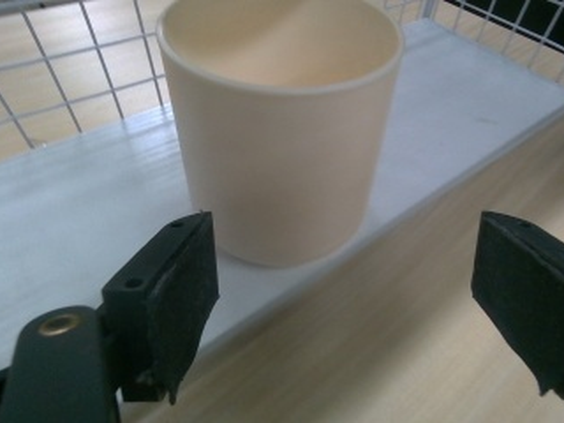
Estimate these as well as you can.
Looking at this photo, what's the depth of the spot at (385, 155)? Tell me briefly.
Estimated at 8.7 in.
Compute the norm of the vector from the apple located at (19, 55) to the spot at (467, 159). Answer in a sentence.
I can't see the apple here.
Locate the cup with one point.
(282, 133)
